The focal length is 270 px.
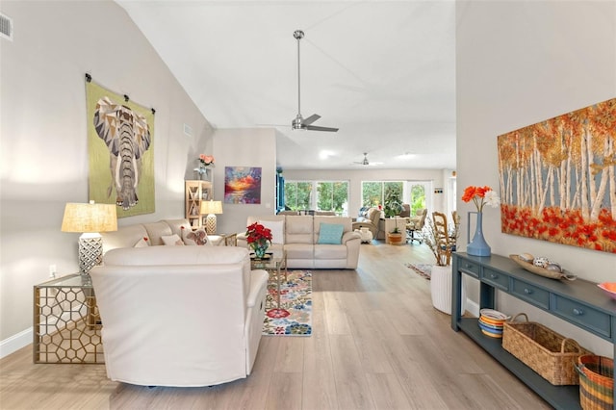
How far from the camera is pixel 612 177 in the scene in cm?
165

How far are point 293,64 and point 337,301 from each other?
3.75m

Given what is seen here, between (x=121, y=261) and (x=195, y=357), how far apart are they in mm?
738

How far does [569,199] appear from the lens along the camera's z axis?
1925 millimetres

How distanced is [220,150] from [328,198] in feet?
18.1

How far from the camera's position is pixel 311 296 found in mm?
3551

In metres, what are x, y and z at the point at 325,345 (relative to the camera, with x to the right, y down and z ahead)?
(0.15, 1.22, 2.38)

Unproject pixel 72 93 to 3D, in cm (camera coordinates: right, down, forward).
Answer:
(-251, -119, 292)

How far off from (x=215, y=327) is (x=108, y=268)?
711 millimetres

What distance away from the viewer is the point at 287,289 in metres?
3.82

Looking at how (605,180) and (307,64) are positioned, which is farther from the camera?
(307,64)

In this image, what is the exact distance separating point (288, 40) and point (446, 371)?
14.2ft

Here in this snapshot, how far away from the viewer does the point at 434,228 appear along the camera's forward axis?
3295 millimetres

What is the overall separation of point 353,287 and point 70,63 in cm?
429

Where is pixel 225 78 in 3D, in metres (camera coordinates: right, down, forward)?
(-1.51, -2.33, 5.04)

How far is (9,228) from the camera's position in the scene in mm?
2303

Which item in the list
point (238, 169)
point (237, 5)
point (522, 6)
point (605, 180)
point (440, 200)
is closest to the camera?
point (605, 180)

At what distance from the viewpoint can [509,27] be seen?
244 cm

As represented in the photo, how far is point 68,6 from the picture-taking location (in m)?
2.87

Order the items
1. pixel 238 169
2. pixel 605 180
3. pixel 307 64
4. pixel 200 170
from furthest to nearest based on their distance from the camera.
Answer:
pixel 238 169, pixel 200 170, pixel 307 64, pixel 605 180

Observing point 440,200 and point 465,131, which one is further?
point 440,200

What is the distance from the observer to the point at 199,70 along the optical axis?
16.2 feet

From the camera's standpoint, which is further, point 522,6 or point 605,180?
point 522,6
